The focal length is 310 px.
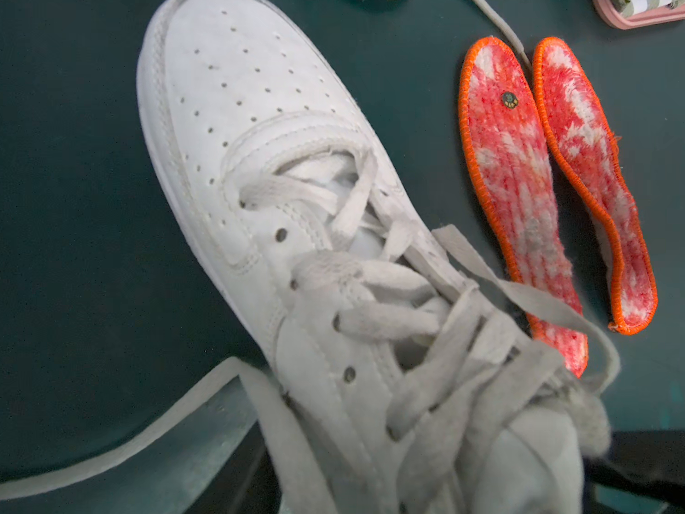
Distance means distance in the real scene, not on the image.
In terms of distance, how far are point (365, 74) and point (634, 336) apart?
11.38 inches

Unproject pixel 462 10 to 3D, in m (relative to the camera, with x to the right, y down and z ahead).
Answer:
(0.085, -0.162, 0.204)

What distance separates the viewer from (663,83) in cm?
28.4

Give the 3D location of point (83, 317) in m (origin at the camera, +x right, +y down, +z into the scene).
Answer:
(-0.101, 0.022, 0.131)

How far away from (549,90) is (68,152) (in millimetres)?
294

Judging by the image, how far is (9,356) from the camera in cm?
12.4

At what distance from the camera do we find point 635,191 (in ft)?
0.840

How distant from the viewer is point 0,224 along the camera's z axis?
4.93 inches

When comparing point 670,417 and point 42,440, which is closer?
point 42,440

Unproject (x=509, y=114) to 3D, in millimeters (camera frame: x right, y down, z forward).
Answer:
(116, -93, 202)

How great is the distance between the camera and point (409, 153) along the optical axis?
18.3 centimetres

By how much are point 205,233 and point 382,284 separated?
0.191 feet

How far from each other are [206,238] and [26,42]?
115mm

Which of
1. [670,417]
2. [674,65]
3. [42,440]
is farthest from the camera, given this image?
[674,65]

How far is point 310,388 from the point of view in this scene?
0.079 metres

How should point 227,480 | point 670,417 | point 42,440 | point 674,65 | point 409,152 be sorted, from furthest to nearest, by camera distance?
point 674,65 → point 670,417 → point 409,152 → point 42,440 → point 227,480

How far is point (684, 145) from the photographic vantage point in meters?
0.290

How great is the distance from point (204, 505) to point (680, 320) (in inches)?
15.59

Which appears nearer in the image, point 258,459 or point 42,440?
point 258,459

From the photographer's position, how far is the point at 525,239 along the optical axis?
0.194 metres

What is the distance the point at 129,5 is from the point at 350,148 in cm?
12.4

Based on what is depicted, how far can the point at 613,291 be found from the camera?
0.224 m

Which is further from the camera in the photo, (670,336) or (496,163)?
(670,336)
